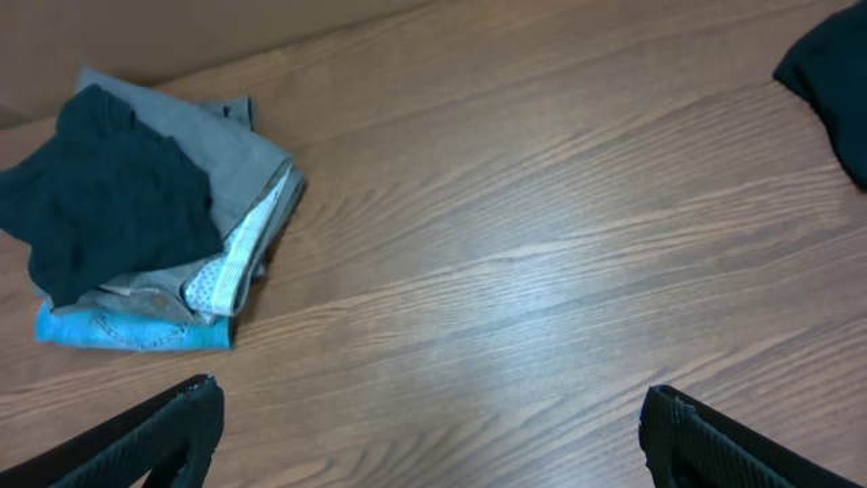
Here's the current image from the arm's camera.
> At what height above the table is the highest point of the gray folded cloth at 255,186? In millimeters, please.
102 mm.
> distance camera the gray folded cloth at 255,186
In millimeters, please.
474 mm.
